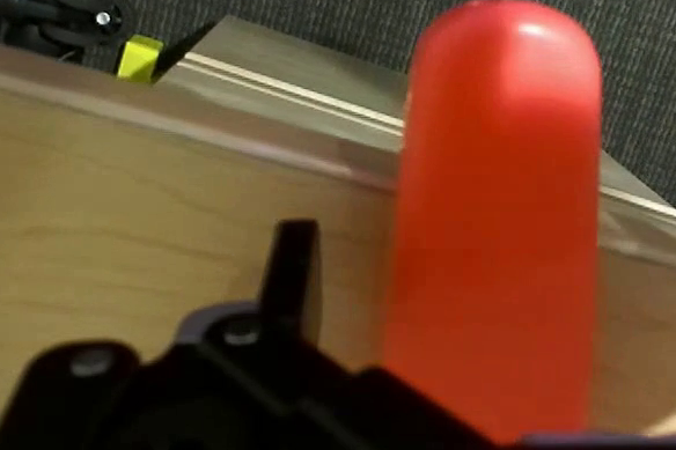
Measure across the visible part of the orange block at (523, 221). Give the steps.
Actual span ≈ 3.9 cm
Edges: (394, 211), (599, 227)
Span in pixels = √((599 - 394)² + (227 - 211)²) = 206 px
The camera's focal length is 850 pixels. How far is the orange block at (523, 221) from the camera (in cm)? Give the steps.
Distance from the camera = focal length × actual span / span in pixels = 850 × 3.9 / 206 = 16.1 cm
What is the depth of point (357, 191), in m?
0.171
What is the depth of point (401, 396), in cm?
9.4
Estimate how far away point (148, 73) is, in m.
0.899
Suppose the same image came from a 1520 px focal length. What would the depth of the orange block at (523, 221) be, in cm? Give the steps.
Distance from the camera = focal length × actual span / span in pixels = 1520 × 3.9 / 206 = 28.8 cm
